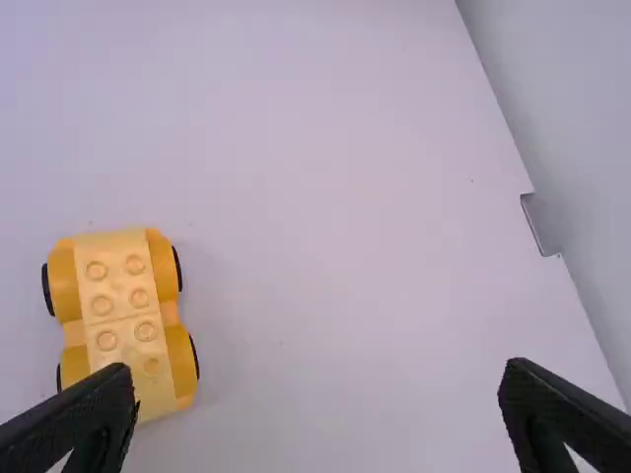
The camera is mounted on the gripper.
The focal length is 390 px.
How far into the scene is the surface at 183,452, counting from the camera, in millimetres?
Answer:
Roughly 200 mm
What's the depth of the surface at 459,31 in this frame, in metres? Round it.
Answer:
Roughly 0.43 m
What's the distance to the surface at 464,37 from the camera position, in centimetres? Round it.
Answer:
Roughly 43 cm
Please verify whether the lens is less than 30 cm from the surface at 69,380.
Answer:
Yes
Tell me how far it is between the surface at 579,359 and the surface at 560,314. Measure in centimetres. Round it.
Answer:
Roughly 4 cm
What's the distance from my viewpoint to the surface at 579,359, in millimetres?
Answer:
Roughly 348 mm
